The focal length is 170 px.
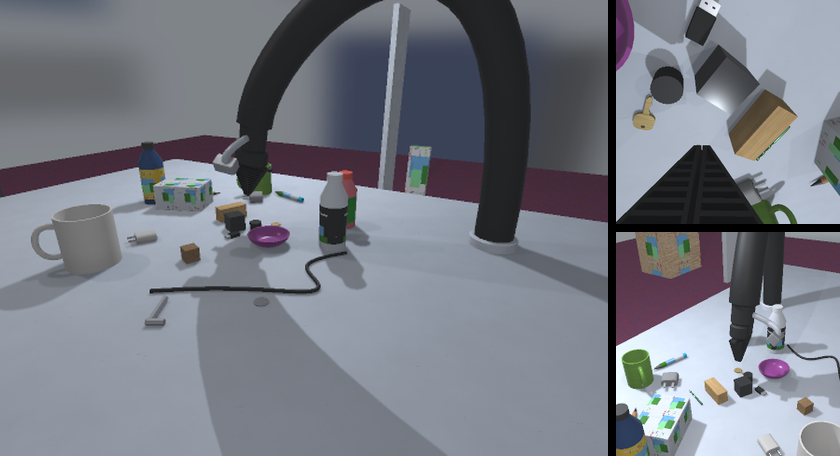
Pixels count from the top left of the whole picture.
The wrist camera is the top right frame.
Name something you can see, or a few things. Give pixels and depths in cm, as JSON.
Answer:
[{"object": "block", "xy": [724, 81], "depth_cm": 12.8}, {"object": "cap", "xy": [667, 85], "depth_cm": 13.5}, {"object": "plug", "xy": [702, 20], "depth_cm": 12.6}, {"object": "key", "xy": [644, 117], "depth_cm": 16.7}]

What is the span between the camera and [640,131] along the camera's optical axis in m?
0.180

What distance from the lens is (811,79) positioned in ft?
0.617

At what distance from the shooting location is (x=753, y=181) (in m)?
0.279

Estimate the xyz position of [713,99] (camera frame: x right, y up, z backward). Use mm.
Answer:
(-12, 10, -135)

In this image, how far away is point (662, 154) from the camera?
0.674 ft

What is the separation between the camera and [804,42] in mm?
162

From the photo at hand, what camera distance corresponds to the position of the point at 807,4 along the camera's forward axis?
0.144 metres

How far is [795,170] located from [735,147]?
0.493ft

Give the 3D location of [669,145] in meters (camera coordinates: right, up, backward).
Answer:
(-0.070, -0.039, -0.200)

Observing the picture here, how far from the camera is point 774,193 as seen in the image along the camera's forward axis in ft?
1.033

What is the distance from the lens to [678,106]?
0.172 m

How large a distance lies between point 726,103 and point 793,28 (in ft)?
0.292
